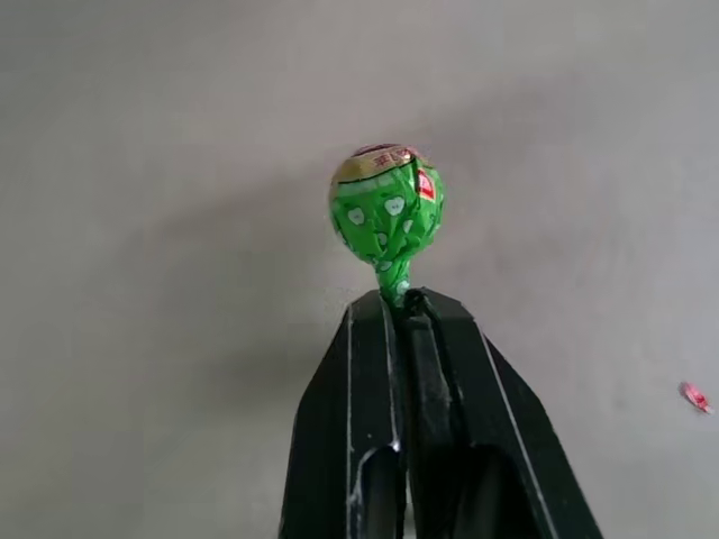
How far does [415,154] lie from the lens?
0.297 ft

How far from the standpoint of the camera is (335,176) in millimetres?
93

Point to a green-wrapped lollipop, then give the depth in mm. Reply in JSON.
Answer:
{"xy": [387, 204], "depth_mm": 86}

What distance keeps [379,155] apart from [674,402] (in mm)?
103

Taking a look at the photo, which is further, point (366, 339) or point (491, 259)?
point (491, 259)

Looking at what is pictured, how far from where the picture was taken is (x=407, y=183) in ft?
0.283

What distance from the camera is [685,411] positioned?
0.116 metres

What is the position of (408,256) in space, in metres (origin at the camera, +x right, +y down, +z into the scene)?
(0.011, -0.003, 0.091)

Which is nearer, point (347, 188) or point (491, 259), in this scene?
point (347, 188)

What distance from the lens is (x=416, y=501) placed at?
2.47 inches

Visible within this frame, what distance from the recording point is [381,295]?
0.094 m

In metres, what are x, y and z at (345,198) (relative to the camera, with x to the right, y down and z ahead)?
(-0.001, -0.015, 0.089)

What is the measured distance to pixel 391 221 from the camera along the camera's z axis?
8.7 cm

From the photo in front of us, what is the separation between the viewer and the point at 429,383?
65mm

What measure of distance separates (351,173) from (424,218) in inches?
0.68

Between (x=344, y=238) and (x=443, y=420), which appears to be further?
(x=344, y=238)
